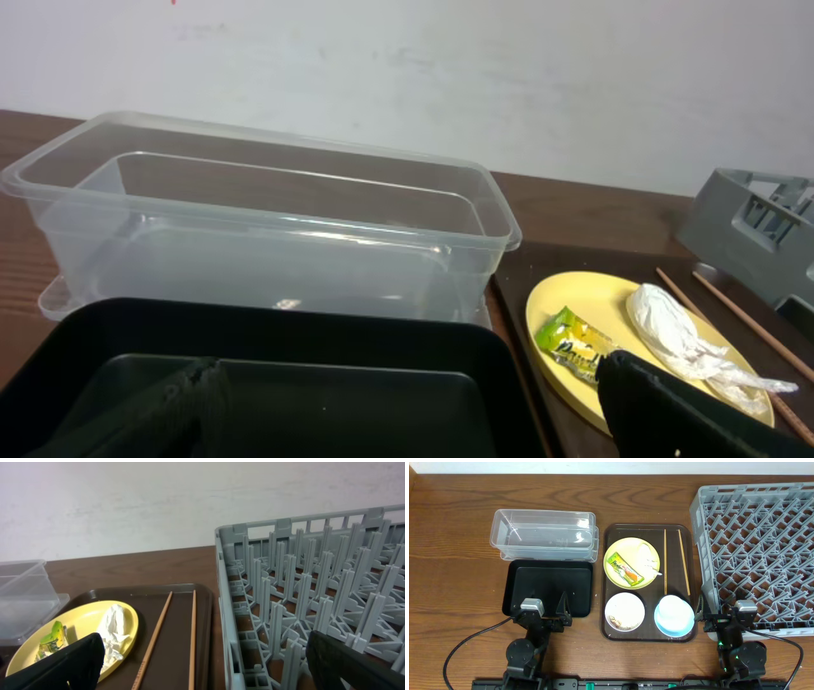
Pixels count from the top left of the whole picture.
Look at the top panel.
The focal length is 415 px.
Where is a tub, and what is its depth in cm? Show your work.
Location: (267, 242)
Edge pixels: (33, 214), (517, 223)
Apparent size = sqrt((517 - 33)^2 + (223 - 214)^2) = 484 px
Actual size ≈ 30.4 cm
Distance = focal length * actual size / apparent size = 415 * 30.4 / 484 = 26.1 cm
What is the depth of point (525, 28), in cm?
53.5
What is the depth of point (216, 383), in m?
0.093
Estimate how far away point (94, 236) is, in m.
0.256
